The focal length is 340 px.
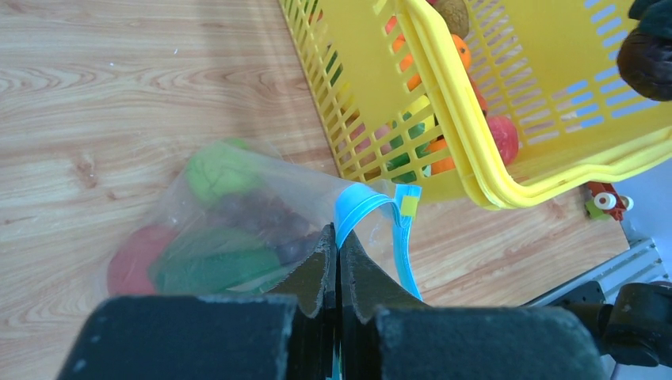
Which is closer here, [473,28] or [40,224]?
[40,224]

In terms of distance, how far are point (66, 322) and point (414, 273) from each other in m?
0.353

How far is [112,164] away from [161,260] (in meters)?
0.104

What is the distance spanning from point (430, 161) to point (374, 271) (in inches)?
6.30

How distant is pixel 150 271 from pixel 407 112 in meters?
0.268

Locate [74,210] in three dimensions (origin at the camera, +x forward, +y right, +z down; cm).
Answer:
(30.5, -24.1, 1.6)

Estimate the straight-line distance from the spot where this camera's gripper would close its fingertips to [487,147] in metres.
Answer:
0.098

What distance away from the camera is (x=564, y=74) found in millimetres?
407

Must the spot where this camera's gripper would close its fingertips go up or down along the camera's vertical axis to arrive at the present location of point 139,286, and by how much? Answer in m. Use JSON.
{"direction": "down", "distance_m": 0.067}

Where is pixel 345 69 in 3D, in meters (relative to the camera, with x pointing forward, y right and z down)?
(0.320, 0.003, -0.116)

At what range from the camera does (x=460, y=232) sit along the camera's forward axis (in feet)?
1.548

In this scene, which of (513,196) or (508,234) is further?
(508,234)

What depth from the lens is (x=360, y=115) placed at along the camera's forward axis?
31.6 centimetres

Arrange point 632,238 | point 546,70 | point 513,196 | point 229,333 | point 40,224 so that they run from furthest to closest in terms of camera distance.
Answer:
point 632,238 > point 546,70 > point 40,224 > point 513,196 > point 229,333

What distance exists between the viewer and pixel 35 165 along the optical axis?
0.991ft

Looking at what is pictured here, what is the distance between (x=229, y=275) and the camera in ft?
1.052

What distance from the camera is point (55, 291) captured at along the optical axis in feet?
0.941

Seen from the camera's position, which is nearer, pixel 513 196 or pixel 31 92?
pixel 513 196

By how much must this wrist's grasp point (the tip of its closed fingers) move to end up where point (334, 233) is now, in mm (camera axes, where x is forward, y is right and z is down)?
(-15, -2, -1)

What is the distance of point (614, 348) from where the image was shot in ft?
1.343

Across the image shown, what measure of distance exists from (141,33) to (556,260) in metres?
0.643

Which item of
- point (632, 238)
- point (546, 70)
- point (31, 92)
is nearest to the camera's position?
point (31, 92)

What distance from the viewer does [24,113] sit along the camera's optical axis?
308mm

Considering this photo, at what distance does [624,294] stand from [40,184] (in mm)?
648

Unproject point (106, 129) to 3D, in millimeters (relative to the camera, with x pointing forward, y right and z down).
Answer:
(331, -230, -63)

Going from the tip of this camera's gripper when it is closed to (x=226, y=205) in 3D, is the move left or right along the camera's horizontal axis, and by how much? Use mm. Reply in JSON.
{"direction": "left", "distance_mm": 112}

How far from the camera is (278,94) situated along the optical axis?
1.355 feet
